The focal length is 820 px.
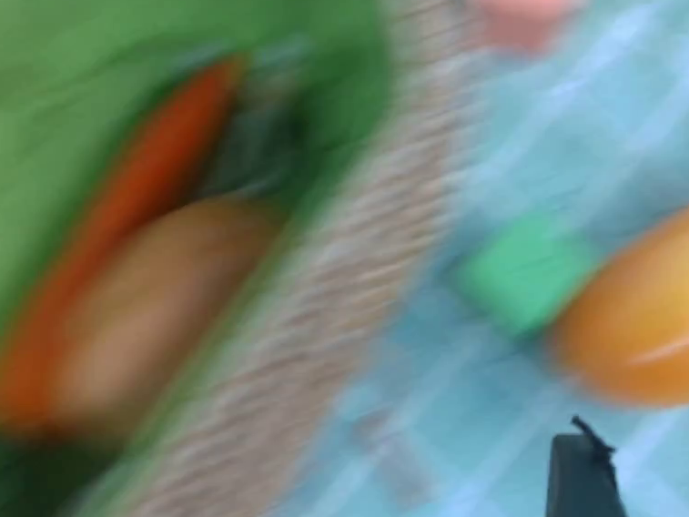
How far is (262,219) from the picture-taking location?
26.4cm

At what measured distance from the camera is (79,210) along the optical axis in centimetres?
30.2

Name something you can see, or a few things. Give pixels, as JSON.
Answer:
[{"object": "basket", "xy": [354, 249]}]

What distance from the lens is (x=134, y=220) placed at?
0.897 ft

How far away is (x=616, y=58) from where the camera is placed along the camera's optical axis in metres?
0.345

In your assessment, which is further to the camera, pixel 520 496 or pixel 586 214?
pixel 586 214

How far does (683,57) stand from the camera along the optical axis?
1.124 ft

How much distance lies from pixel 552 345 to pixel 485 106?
0.105 metres

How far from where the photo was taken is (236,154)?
0.985 ft

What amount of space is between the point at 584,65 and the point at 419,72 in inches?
6.61

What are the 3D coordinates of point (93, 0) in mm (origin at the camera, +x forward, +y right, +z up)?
(284, -81, 84)

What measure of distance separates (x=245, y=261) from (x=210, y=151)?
63 millimetres

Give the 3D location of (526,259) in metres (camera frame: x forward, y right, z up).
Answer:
(0.293, 0.066, 0.000)

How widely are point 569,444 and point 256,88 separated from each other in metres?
0.226

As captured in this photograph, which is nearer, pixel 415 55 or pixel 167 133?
pixel 415 55

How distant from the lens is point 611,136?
33.8 centimetres

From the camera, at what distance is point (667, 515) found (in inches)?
12.05

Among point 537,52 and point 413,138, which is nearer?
point 413,138
